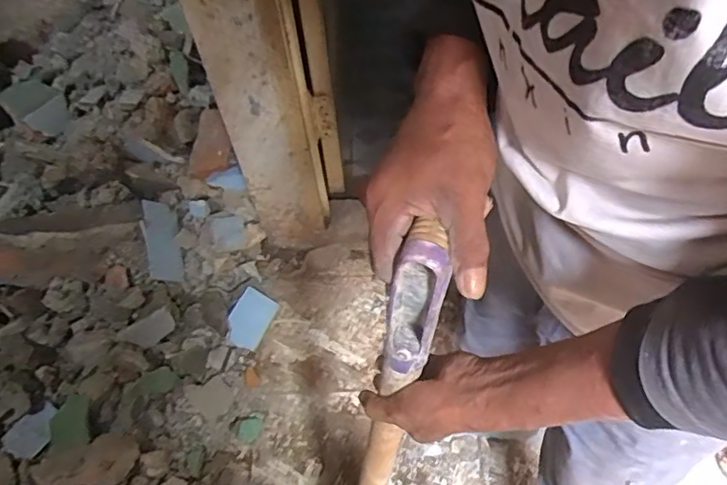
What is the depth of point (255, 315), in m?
1.353
